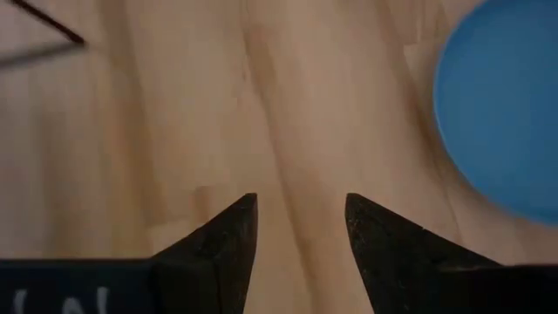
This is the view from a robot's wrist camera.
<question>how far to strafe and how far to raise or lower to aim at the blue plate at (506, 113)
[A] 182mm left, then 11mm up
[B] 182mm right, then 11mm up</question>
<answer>B</answer>
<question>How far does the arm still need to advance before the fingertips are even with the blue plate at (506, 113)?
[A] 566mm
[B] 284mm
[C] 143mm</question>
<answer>C</answer>
